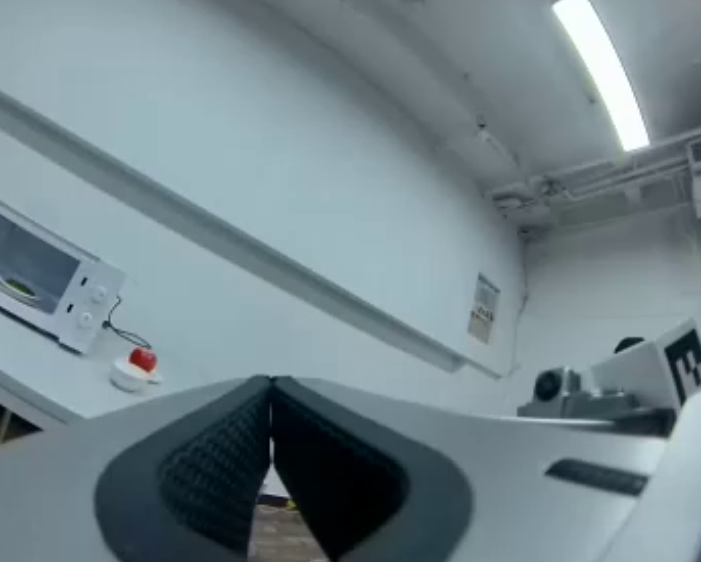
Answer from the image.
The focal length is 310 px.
[INFO] camera range to the microwave: 0.6 meters
[INFO] camera depth of the spot at pixel (381, 11): 1.7 meters
[INFO] spatial distance the spot at pixel (405, 166) to the spot at pixel (538, 137): 1.3 meters
